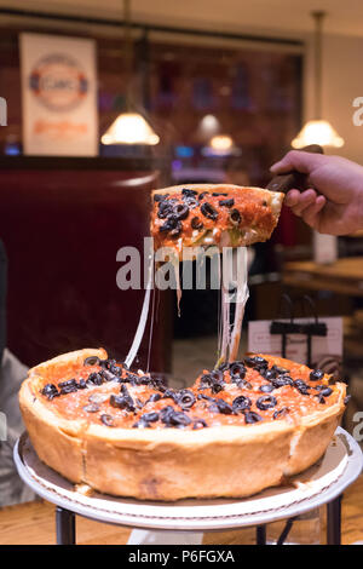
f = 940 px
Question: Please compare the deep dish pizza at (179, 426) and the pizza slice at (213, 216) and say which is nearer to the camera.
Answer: deep dish pizza

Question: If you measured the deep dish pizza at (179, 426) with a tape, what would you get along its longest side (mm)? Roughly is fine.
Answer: 270

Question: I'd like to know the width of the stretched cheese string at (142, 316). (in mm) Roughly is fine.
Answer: 7

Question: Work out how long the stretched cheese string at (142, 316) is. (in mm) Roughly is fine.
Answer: 124

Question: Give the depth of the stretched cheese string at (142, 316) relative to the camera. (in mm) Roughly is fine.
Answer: 1051

